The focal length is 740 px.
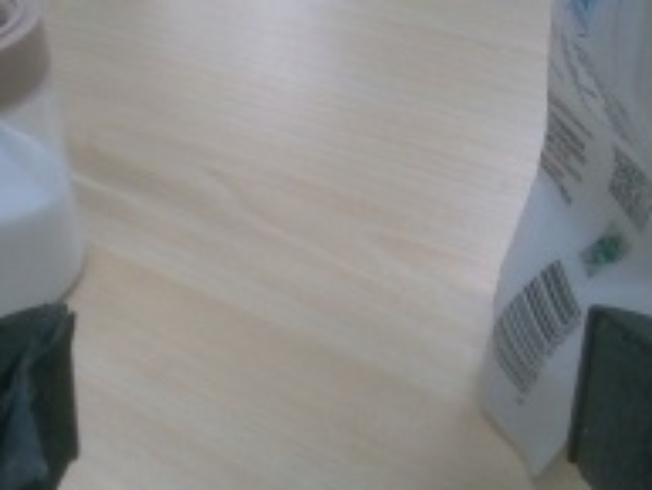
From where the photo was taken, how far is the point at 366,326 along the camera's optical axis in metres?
0.24

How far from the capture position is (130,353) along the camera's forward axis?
226 mm

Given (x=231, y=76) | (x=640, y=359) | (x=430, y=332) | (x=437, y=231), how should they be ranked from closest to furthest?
(x=640, y=359) → (x=430, y=332) → (x=437, y=231) → (x=231, y=76)

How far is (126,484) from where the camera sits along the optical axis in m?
0.19

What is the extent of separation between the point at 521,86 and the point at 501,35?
0.06 meters

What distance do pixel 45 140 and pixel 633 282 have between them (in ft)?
0.55

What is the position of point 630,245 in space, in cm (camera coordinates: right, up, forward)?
(6.9, 0.0, 17.5)

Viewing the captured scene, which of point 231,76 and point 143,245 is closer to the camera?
point 143,245

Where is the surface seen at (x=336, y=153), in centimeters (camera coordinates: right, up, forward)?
(0.3, 3.9, 32.6)

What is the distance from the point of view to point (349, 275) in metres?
0.26

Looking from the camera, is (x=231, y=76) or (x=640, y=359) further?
(x=231, y=76)

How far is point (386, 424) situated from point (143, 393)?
7.2cm

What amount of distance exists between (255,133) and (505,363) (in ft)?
0.58

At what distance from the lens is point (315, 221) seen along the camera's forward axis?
0.28m

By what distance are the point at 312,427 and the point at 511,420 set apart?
0.178 ft

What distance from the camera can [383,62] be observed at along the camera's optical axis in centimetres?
40.6

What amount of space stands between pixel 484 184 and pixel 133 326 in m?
0.15

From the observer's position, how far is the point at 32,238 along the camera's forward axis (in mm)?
225

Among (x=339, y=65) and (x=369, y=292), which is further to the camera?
(x=339, y=65)

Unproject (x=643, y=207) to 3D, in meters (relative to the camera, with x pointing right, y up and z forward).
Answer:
(0.067, 0.008, 0.164)

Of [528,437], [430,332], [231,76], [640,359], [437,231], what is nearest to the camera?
[640,359]

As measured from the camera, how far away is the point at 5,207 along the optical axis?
0.696 ft

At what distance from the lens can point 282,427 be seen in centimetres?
20.3
